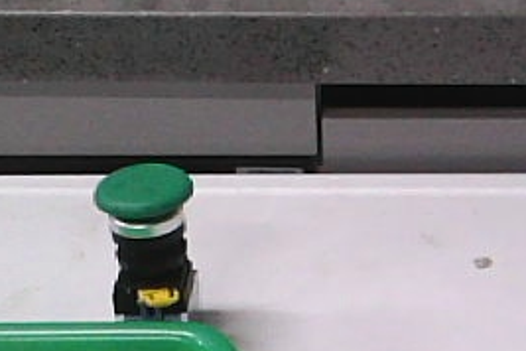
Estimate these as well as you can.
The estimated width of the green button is 0.037m.
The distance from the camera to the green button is 0.383m.
